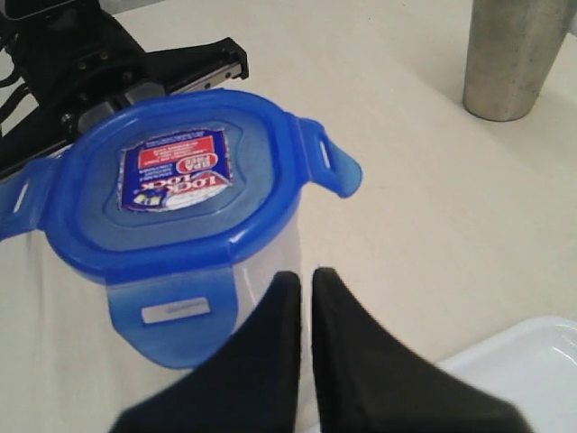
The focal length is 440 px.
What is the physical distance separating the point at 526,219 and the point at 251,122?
10.04 inches

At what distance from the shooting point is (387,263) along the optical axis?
0.32 m

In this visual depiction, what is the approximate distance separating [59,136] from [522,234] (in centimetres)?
30.1

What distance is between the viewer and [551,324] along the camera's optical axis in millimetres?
268

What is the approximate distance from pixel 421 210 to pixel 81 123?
24.5cm

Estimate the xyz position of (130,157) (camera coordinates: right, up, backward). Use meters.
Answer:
(-0.056, 0.015, -0.157)

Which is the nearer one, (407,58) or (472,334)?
(472,334)

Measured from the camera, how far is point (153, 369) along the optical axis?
0.28 metres

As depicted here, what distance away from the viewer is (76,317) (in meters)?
0.31

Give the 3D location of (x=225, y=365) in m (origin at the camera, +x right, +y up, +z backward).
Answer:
(-0.010, -0.026, -0.070)

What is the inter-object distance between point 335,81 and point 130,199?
372mm

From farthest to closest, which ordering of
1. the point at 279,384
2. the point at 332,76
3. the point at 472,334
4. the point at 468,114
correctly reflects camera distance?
the point at 332,76 > the point at 468,114 > the point at 472,334 > the point at 279,384

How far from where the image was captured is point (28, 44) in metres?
0.23

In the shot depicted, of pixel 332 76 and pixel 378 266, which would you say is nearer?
pixel 378 266

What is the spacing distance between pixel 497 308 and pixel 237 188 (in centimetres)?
21.9

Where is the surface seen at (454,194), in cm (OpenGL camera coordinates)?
(13.2, 0.3, -35.2)

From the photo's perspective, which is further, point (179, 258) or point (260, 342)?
point (179, 258)

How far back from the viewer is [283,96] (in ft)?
1.54

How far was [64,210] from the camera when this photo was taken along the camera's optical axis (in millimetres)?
145

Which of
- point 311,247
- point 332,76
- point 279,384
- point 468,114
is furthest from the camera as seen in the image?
point 332,76

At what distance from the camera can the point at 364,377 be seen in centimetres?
6.5

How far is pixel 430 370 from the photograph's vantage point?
6.8 centimetres

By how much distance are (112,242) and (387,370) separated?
3.69 inches
